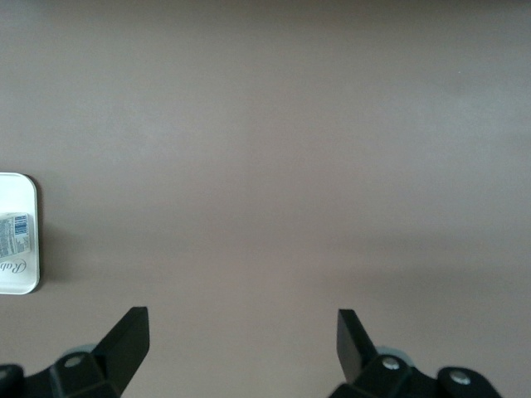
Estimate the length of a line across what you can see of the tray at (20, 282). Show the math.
Actual span ≈ 22.2 cm
Edge pixels: (20, 173), (20, 294)
Span in the image = 294 - 173 = 121 px
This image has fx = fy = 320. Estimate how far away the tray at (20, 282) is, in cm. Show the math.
Depth = focal length × actual span / span in the image = 320 × 22.2 / 121 = 58.7 cm
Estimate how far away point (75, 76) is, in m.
0.550
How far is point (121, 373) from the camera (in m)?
0.122
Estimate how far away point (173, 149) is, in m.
0.558
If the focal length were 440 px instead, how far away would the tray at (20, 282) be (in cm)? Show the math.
Depth = focal length × actual span / span in the image = 440 × 22.2 / 121 = 80.7 cm
